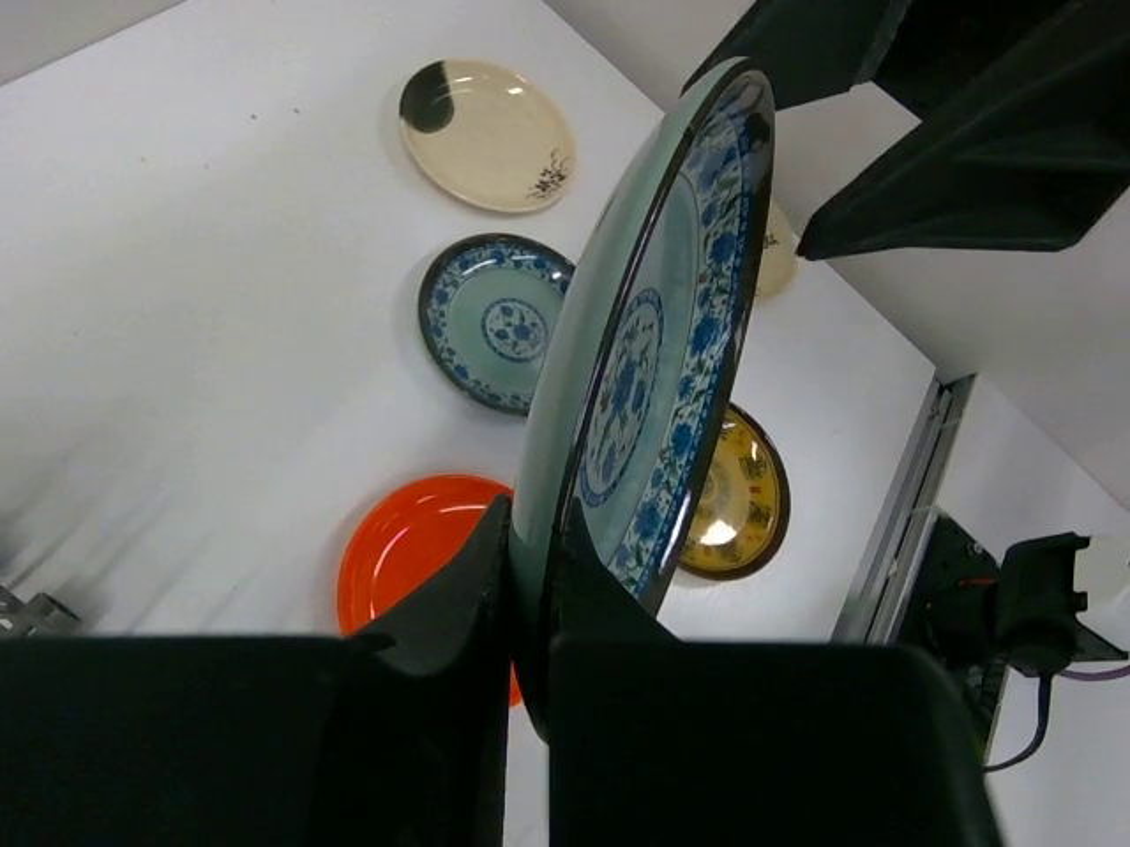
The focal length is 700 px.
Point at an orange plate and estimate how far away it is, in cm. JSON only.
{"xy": [417, 528], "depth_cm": 44.0}
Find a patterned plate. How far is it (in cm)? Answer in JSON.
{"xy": [641, 360], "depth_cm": 18.7}
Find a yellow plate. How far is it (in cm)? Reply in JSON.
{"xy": [738, 524], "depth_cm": 54.7}
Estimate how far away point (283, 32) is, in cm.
53.5
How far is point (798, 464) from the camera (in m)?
0.60
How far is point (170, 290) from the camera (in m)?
0.43
